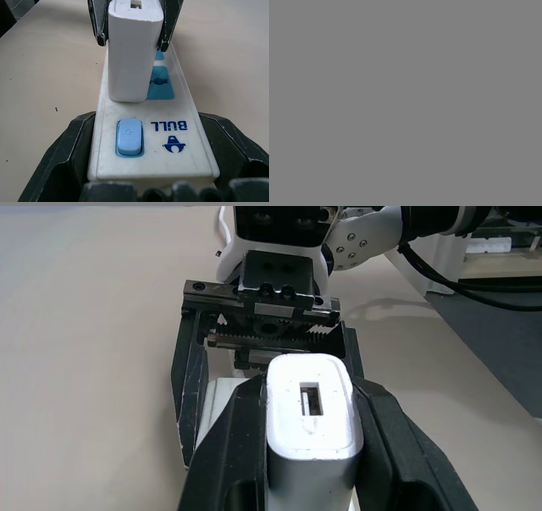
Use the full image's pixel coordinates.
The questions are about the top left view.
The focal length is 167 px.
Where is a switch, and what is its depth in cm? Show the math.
Pixel: (129, 137)
Opposite edges: (129, 118), (129, 154)
Span in pixels = 154 - 118 = 36 px
Actual span ≈ 1.7 cm
Depth = focal length * actual span / span in pixels = 167 * 1.7 / 36 = 7.9 cm
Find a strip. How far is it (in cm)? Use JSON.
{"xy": [147, 139], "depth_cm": 7.5}
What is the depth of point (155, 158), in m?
0.07
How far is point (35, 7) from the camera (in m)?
0.25
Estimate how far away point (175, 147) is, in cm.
7.3
